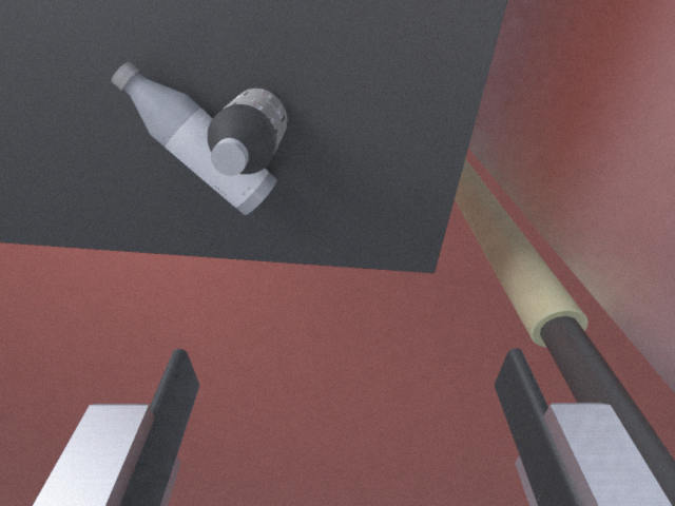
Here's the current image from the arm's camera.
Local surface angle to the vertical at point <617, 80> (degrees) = 0
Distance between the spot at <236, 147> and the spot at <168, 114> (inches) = 5.5
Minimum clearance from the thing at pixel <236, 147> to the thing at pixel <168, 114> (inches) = 0.2
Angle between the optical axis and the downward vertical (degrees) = 34
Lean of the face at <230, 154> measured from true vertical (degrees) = 90
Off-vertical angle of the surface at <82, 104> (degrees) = 90
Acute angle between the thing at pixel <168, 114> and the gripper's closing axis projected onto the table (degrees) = 48
